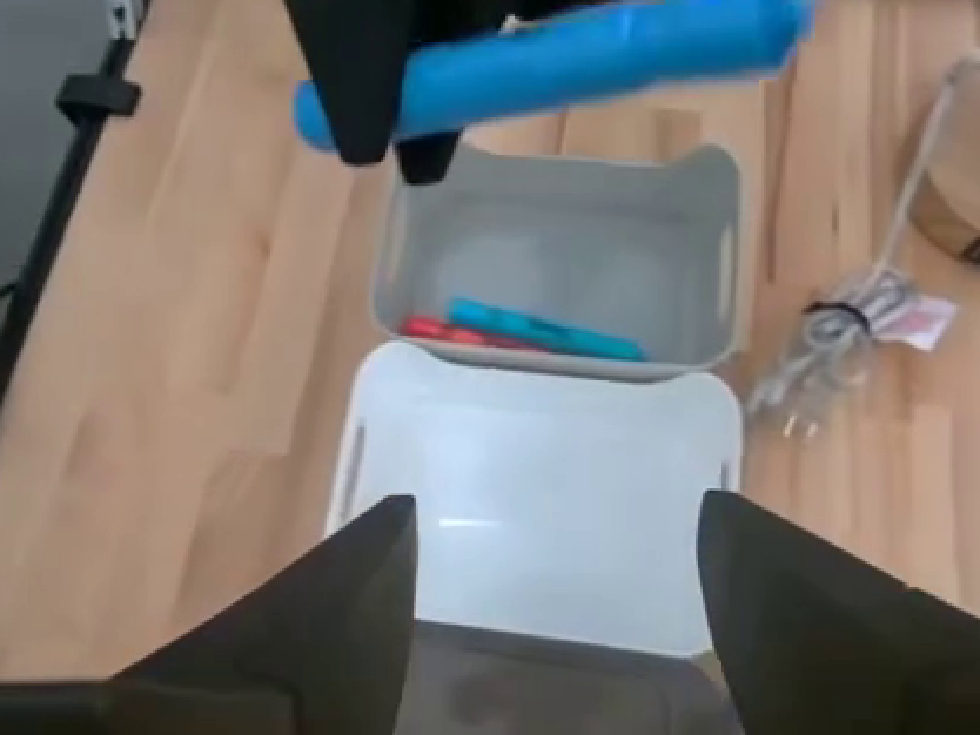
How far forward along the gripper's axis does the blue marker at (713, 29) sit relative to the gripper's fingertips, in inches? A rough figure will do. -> 2 in.
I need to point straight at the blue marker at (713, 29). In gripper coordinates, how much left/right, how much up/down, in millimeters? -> Right by 28 mm; up by 69 mm.
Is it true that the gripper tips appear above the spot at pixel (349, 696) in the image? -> Yes.
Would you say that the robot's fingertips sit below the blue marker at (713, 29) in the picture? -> Yes.
